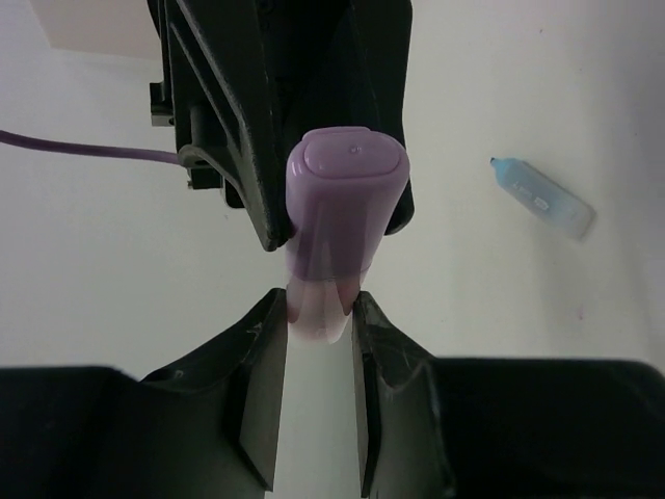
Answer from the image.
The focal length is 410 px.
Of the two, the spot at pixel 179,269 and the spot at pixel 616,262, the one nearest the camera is the spot at pixel 616,262.
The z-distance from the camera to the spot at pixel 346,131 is 8 cm.
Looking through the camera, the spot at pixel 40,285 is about 60 cm away.
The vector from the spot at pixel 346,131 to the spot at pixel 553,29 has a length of 27 cm.
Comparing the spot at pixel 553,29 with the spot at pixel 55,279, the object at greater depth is the spot at pixel 55,279.
